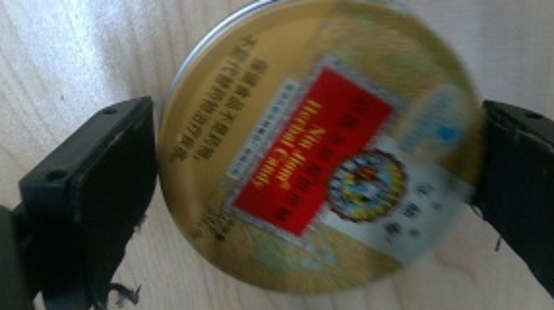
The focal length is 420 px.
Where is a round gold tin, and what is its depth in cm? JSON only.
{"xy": [326, 192], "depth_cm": 9.3}
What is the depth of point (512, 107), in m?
0.087
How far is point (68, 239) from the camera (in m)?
0.064
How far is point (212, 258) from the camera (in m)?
0.084
